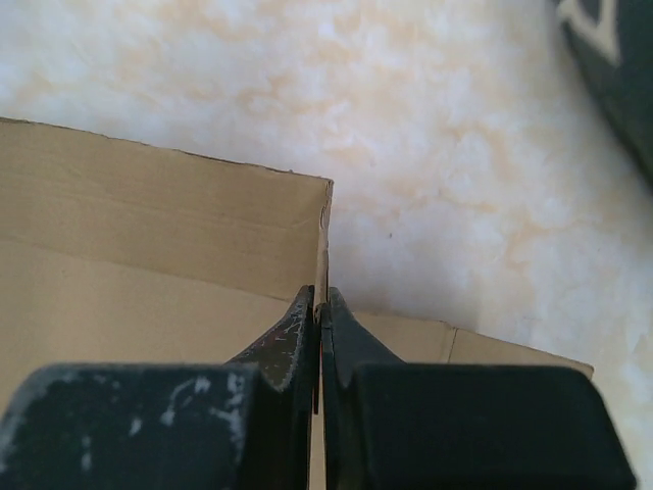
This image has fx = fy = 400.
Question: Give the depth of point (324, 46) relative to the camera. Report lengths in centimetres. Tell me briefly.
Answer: Measured from the camera, point (324, 46) is 29.0 centimetres away.

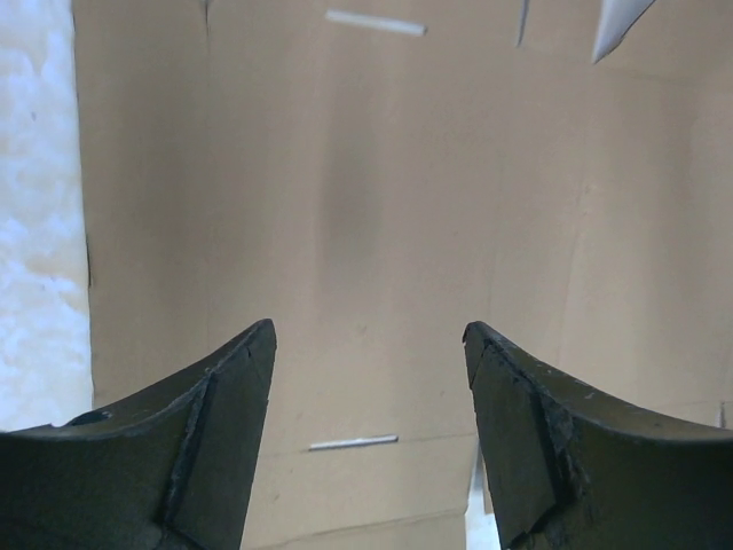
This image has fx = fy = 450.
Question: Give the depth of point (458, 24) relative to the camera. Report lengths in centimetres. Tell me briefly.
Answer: Measured from the camera, point (458, 24) is 26.3 centimetres away.

